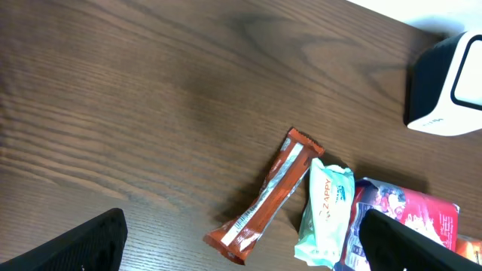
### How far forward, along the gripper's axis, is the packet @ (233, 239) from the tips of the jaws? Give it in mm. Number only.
110

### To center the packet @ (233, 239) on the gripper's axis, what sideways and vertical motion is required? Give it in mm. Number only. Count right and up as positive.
-9, -137

